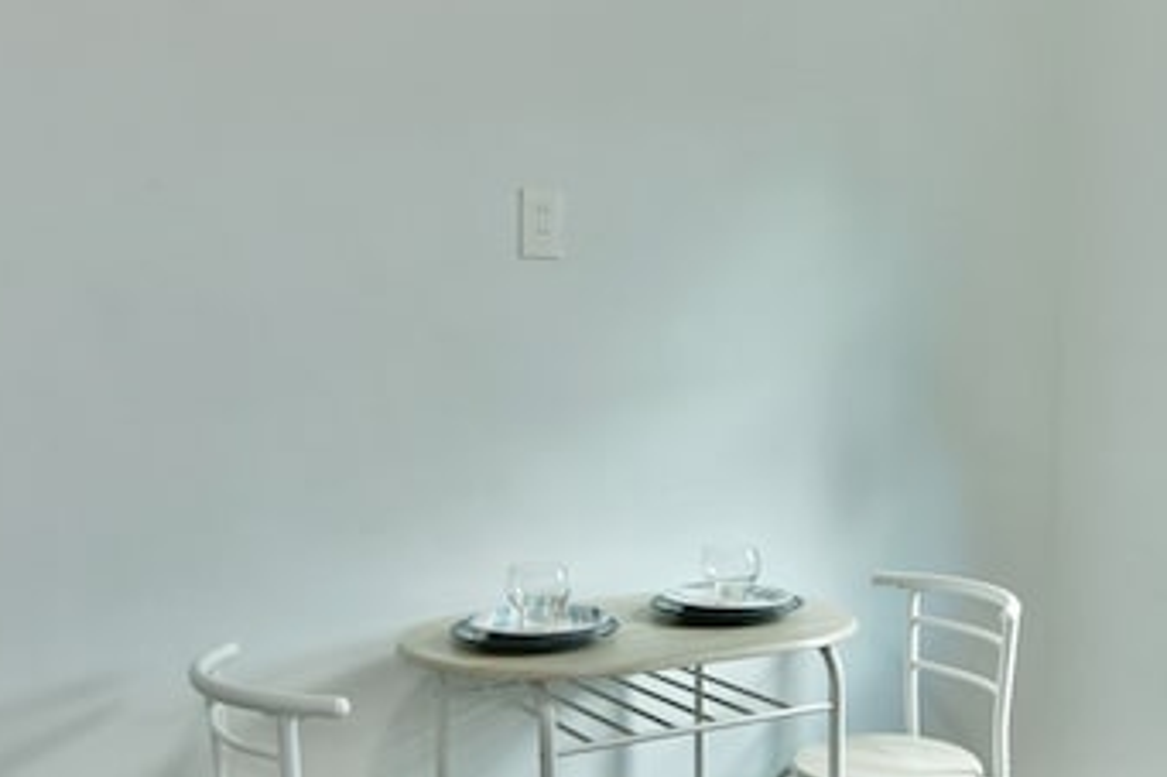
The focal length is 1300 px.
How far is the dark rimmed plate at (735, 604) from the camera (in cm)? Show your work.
Edge pixels: (649, 604), (802, 604)
True size ≈ 25.9 cm
Size in the image = 802 - 649 = 153 px
Distance from the camera = focal length · true size / size in the image = 1300 · 25.9 / 153 = 220.1 cm
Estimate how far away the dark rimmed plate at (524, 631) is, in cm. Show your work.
Edge pixels: (450, 633), (618, 624)
True size ≈ 26.1 cm
Size in the image = √((618 - 450)² + (633 - 624)²) = 168 px
Distance from the camera = focal length · true size / size in the image = 1300 · 26.1 / 168 = 202.0 cm
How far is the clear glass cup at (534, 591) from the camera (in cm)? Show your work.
Edge pixels: (538, 562), (538, 627)
True size ≈ 11.0 cm
Size in the image = 627 - 562 = 65 px
Distance from the camera = focal length · true size / size in the image = 1300 · 11.0 / 65 = 220.0 cm
